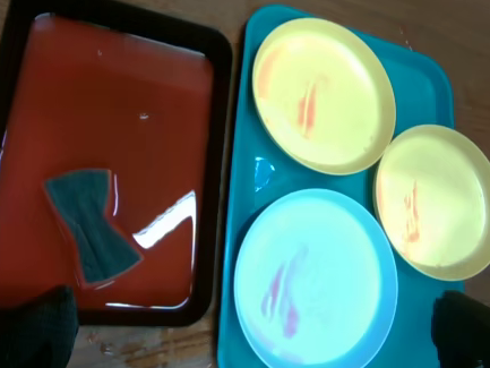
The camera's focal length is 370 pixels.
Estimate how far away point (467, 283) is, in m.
0.466
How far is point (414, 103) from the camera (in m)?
0.485
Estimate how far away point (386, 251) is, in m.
0.405
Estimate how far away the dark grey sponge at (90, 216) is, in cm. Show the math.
True span ≈ 9.0 cm
Opposite edges: (73, 172), (113, 277)
Span in pixels = √((113 - 73)² + (277 - 172)²) = 112 px
Distance = focal length · true span / span in pixels = 370 · 9.0 / 112 = 29.7 cm
